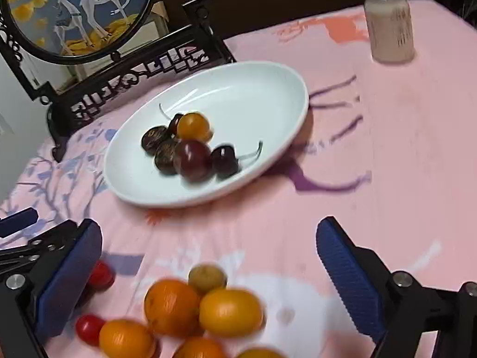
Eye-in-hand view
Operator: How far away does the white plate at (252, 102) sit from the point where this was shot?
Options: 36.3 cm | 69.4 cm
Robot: 36.3 cm
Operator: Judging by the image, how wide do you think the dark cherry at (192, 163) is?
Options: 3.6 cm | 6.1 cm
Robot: 3.6 cm
